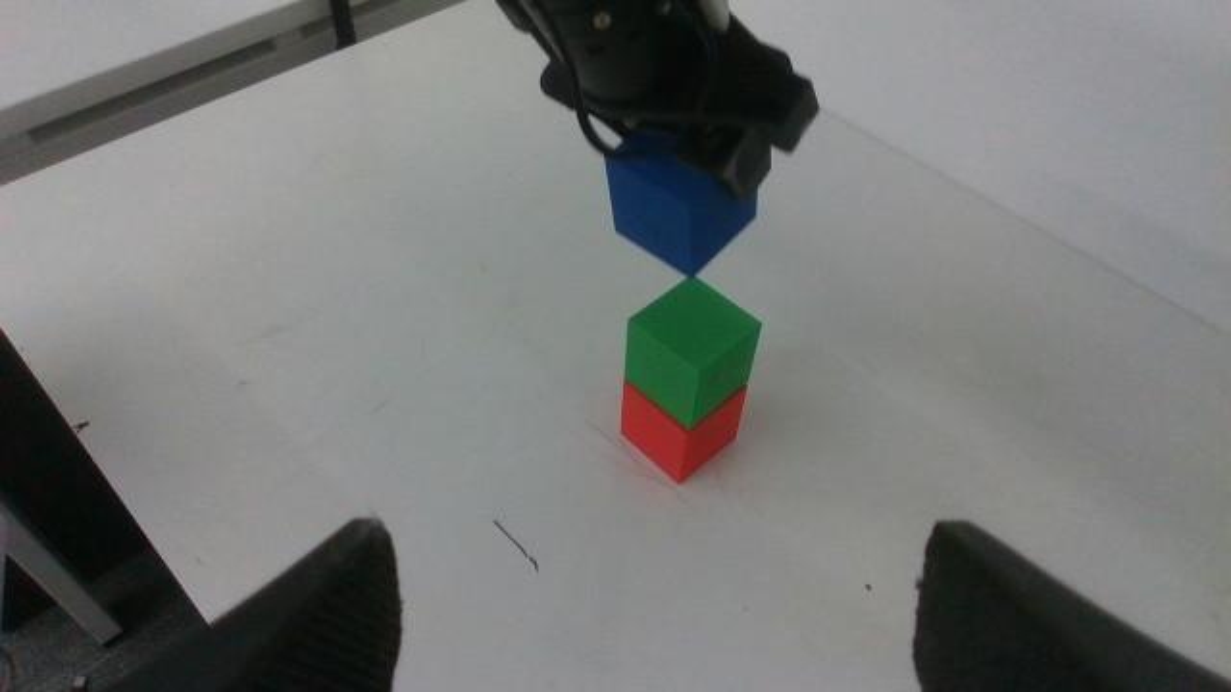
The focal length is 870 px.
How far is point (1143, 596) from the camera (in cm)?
46.8
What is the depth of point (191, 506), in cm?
47.3
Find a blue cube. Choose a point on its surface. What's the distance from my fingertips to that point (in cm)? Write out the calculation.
Where the fingertips would meet: at (656, 584), depth ≈ 11.9 cm
Blue cube: at (676, 204), depth ≈ 38.0 cm
Ahead = object depth − fingertip depth = 38.0 − 11.9 = 26.1 cm
Right of the fingertips ≈ 2.5 cm
Down from the fingertips ≈ -9.6 cm
Distance = √(ahead² + right² + down²) = √(26.1² + 2.5² + (-9.6)²) = 27.9 cm
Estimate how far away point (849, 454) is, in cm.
52.0
